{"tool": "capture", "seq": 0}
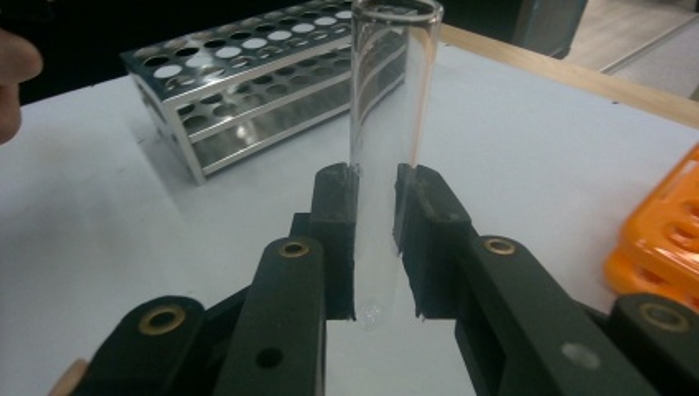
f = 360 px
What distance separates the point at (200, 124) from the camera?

Roughly 259 mm.

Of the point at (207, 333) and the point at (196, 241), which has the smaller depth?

That's the point at (207, 333).

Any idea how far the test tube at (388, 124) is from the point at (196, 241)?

Best guess: 202 mm.

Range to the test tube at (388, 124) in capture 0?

Maybe 70 mm.

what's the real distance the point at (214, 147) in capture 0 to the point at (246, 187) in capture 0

40 mm

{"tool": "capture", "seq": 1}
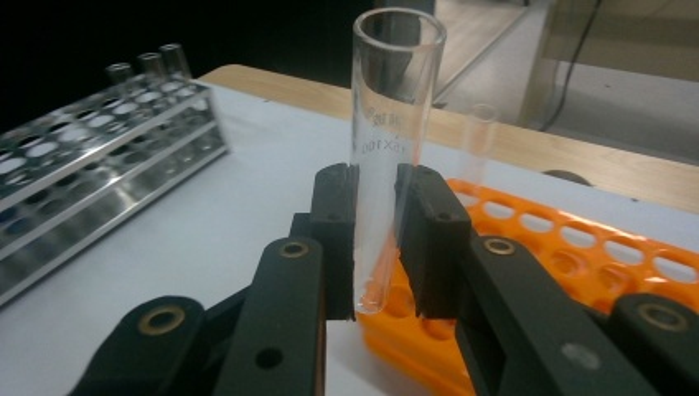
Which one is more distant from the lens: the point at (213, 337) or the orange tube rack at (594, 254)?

The orange tube rack at (594, 254) lies farther out.

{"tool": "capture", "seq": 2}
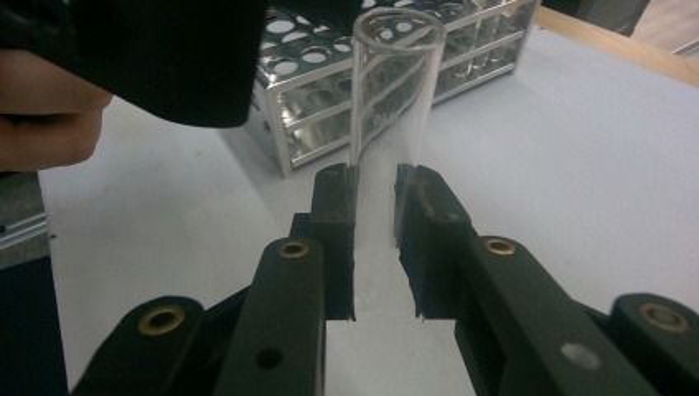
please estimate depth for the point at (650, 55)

Somewhere near 394 mm.

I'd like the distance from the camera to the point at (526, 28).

Somewhere near 302 mm.

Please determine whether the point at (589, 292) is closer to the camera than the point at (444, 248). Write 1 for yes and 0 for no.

0

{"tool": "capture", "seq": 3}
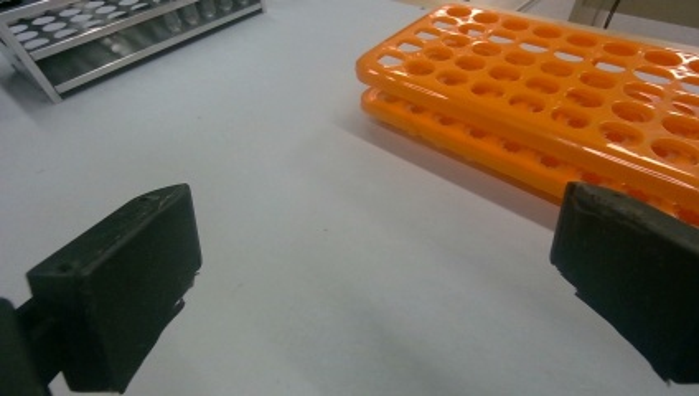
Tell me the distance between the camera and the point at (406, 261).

That's 185 mm.

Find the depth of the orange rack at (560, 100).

About 190 mm.

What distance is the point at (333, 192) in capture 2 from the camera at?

87 mm or so.

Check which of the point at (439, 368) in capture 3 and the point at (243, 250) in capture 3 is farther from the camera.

The point at (243, 250) in capture 3 is further.

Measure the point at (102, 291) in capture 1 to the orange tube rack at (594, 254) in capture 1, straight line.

Somewhere around 323 mm.

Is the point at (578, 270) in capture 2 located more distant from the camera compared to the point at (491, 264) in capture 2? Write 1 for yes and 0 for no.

1

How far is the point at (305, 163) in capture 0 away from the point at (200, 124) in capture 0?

I get 83 mm.

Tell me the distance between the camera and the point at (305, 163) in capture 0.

Estimated at 289 mm.

